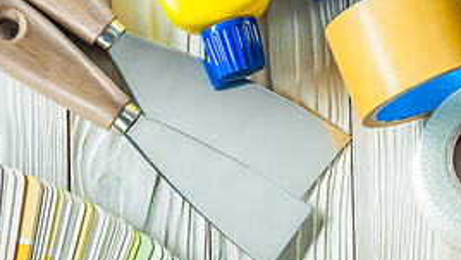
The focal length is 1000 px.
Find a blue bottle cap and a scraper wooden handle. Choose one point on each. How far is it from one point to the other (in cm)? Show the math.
Blue bottle cap: pixel (233, 50), depth: about 52.0 cm
Scraper wooden handle: pixel (38, 54), depth: about 52.4 cm
Offset across the image: about 10.2 cm
Depth offset = 52.4 - 52.0 = 0.4 cm
Distance = sqrt(offset across the image^2 + depth offset^2) = sqrt(10.2^2 + 0.4^2) = 10.2 cm
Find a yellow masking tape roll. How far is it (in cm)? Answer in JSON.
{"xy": [427, 40], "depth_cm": 48.0}
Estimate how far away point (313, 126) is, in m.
0.543
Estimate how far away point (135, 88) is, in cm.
54.0
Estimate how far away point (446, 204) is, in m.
0.504
